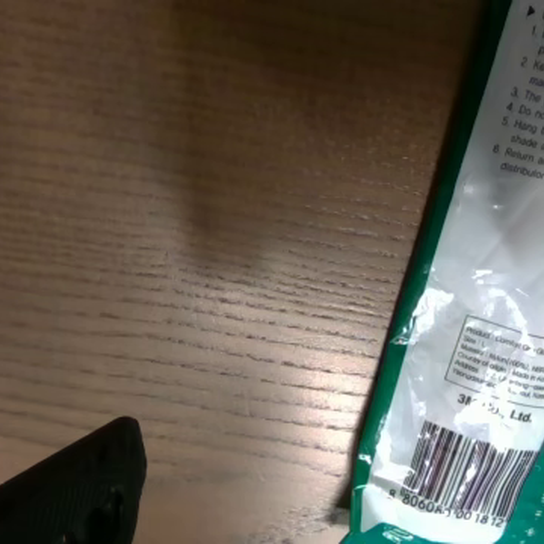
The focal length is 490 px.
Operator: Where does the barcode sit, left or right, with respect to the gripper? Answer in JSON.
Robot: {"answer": "right"}
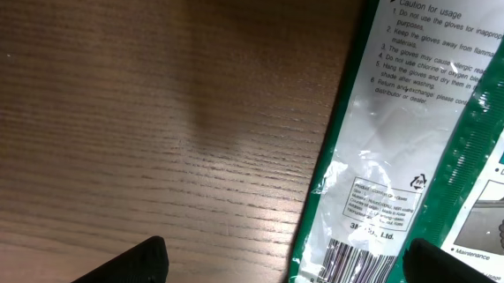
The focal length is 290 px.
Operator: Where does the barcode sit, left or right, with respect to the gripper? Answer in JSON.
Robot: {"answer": "right"}
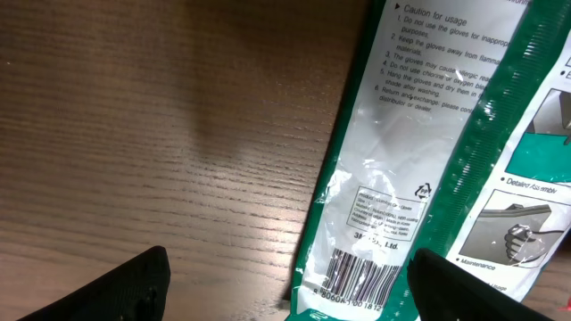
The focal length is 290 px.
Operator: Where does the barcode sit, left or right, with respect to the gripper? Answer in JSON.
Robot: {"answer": "right"}
